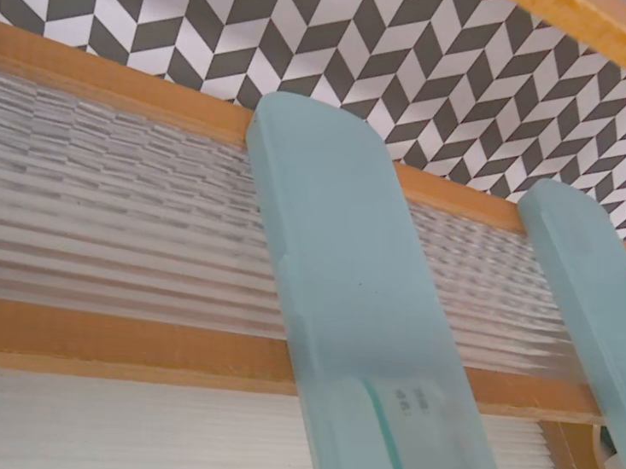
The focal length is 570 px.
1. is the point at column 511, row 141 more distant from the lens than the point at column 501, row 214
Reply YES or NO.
YES
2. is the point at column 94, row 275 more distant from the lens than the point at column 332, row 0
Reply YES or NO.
NO
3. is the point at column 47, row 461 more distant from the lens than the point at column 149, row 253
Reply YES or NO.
YES
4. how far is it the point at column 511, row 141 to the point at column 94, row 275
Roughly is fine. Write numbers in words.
forty-one centimetres
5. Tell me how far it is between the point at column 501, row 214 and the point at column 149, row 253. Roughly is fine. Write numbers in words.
twenty-four centimetres
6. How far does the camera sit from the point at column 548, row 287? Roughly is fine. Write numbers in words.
thirty-six centimetres
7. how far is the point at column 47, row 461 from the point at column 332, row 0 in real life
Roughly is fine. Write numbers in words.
thirty-one centimetres
